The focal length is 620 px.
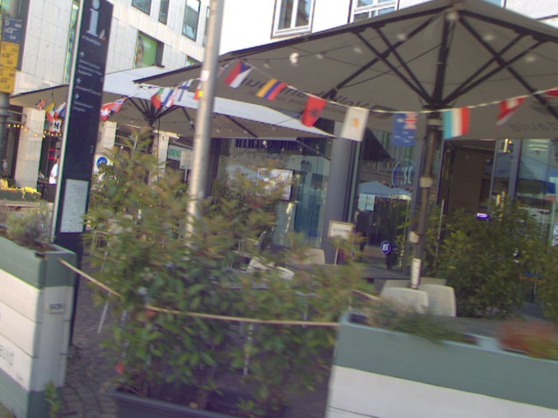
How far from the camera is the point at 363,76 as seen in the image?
276 inches

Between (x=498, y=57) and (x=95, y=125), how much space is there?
3.43m

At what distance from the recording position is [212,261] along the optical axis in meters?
3.28

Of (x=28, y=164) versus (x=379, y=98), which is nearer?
(x=379, y=98)

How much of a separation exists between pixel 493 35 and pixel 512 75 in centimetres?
379

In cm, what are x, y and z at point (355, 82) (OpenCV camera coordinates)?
(84, -138, 715)

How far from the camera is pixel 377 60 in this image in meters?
6.65

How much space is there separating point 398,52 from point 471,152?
13.0 m

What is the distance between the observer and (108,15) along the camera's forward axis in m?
4.99

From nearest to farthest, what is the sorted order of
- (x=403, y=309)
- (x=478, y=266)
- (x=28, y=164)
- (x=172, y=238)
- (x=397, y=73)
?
(x=172, y=238)
(x=403, y=309)
(x=397, y=73)
(x=478, y=266)
(x=28, y=164)

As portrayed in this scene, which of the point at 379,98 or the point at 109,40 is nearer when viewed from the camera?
the point at 109,40

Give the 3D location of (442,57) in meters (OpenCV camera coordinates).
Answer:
(1.48, -1.34, 5.87)

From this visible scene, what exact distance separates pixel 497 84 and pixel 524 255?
1.82 meters

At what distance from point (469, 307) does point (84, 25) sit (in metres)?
4.77

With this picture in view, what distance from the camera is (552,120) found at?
7053mm

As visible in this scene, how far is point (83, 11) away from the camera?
4.74 m

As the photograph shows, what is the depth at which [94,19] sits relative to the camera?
4.82 meters

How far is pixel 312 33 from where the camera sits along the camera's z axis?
3981mm

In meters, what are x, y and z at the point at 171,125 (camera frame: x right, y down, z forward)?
(-2.25, -1.68, 12.67)

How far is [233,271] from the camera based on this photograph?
3.50m

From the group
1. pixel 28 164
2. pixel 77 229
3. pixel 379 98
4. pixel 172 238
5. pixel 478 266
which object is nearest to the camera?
pixel 172 238

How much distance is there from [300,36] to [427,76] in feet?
9.99

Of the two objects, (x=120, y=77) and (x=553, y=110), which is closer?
(x=553, y=110)
